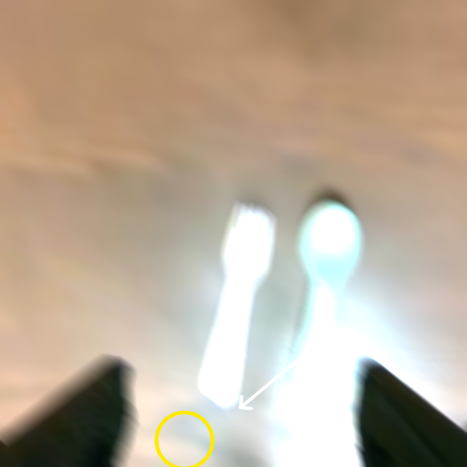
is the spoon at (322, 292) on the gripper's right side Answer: yep
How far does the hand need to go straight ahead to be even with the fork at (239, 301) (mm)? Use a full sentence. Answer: The forward distance from the fingertips along the gripper's pointing direction to the fork at (239, 301) is 188 mm.
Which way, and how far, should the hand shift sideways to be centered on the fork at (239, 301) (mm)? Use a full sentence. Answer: I need to move sideways to line up with the fork at (239, 301), and the move is 4 mm to the right.
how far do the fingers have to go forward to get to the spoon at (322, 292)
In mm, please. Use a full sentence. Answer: In the gripper's forward direction, the gap from the tips to the spoon at (322, 292) measures 183 mm.
